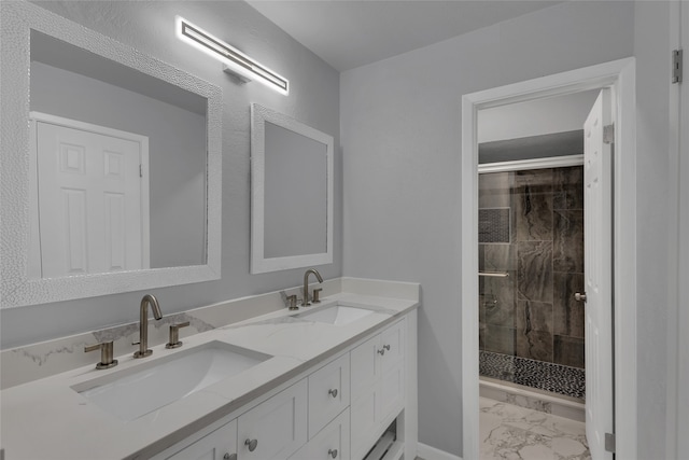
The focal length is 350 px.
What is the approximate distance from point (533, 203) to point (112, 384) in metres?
3.38

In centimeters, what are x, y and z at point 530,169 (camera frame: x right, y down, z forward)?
(173, -56, 322)

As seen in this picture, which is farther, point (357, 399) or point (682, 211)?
point (357, 399)

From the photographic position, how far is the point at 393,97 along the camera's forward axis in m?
2.17

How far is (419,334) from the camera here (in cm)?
207

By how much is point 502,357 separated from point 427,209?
1.96 meters

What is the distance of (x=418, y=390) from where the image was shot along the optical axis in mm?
2057

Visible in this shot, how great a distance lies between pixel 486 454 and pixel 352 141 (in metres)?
2.12

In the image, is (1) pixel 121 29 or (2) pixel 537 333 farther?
(2) pixel 537 333

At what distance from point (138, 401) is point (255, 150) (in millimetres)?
1139

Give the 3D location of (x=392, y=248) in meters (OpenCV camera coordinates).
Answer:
(0.30, 0.11, 2.17)

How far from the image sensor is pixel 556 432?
231cm

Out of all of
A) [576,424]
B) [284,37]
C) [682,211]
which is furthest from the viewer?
[576,424]

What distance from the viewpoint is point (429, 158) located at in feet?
6.72

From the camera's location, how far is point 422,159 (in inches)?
81.4

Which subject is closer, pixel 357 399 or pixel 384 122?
pixel 357 399

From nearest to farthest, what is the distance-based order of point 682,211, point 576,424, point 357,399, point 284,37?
point 682,211, point 357,399, point 284,37, point 576,424

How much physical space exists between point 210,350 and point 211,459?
50cm

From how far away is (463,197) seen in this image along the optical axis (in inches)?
75.7

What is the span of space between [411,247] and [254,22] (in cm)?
147

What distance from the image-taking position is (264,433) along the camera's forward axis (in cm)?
99

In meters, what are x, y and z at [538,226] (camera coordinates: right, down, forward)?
(1.80, -0.03, 3.21)

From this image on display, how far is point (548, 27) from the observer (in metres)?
1.73
